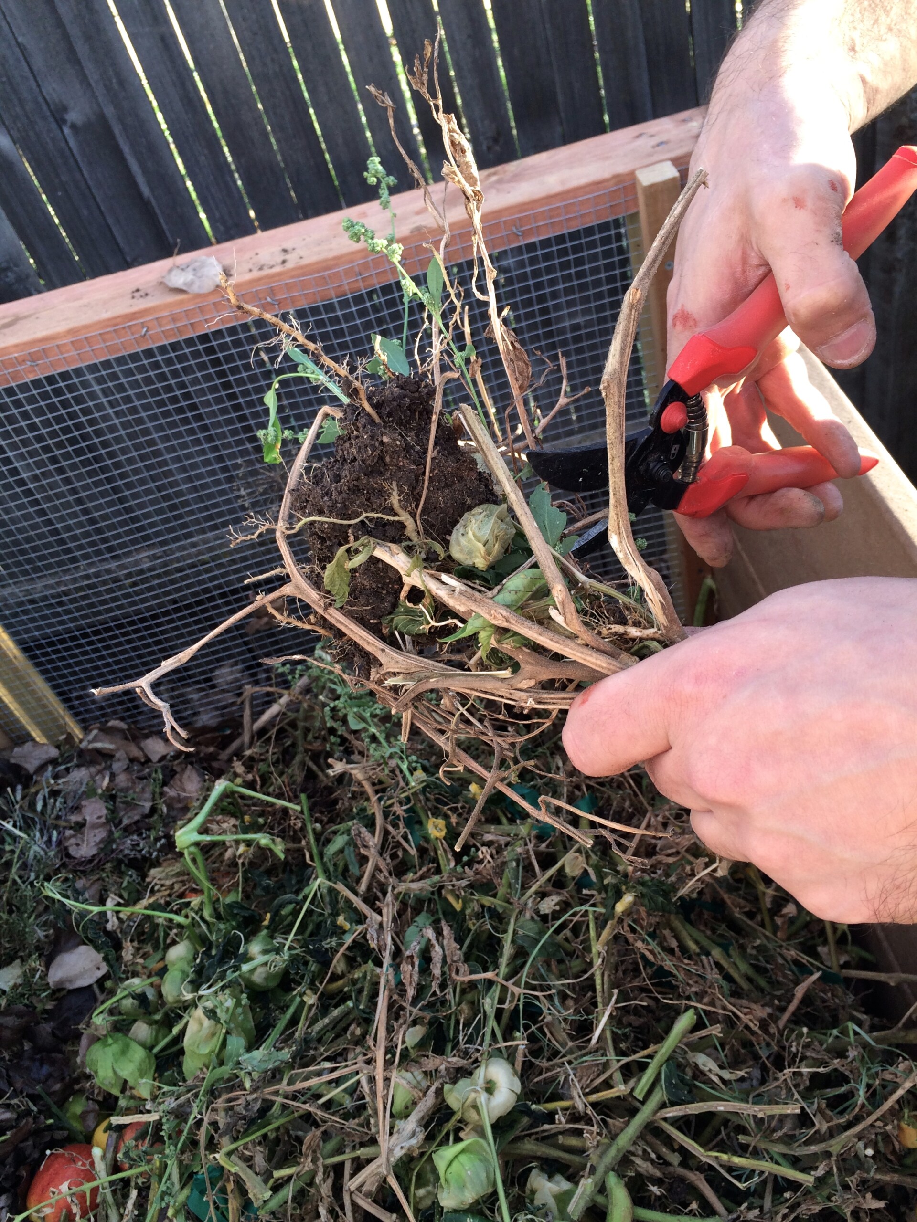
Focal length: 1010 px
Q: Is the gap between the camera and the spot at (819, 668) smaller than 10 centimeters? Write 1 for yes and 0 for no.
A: 0
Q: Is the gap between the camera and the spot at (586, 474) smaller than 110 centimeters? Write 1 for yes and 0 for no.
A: 1
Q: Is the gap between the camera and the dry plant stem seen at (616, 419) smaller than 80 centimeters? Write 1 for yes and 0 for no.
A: 1
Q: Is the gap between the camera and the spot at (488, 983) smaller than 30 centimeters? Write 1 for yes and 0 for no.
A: 0
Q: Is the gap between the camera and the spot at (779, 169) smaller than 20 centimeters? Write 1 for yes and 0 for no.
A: 0
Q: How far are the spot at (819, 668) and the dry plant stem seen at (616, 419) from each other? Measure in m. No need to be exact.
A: 0.10 meters.
